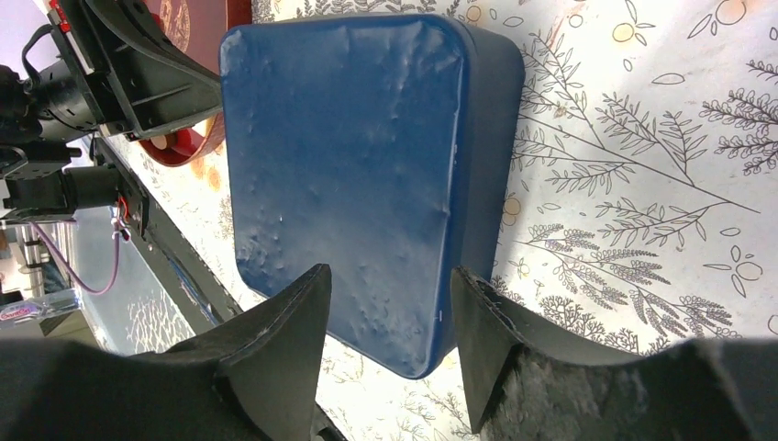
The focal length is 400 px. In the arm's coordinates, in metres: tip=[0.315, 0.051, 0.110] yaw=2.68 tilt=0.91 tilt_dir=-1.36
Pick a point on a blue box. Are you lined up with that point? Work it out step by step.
Blue box: at (371, 98)
Spot straight below the gripper: (464, 243)
Gap right in the picture ~ -0.044 m
Gap up in the picture ~ 0.069 m
Picture right, in the arm's axes = (cos(yaw), sin(yaw)) = (cos(2.68), sin(2.68)) = (-0.895, 0.445)
Picture up, in the arm's axes = (-sin(yaw), cos(yaw)) = (-0.445, -0.895)
Move = gap right * picture right + gap up * picture up = -0.044 * (-0.895, 0.445) + 0.069 * (-0.445, -0.895) = (0.009, -0.081) m
Goal = tip + move = (0.315, 0.051) + (0.009, -0.081) = (0.324, -0.030) m
Distance to move = sqrt(0.009**2 + (-0.081)**2) = 0.081 m
Lined up (within 0.02 m)? 0.081 >= 0.02, so no
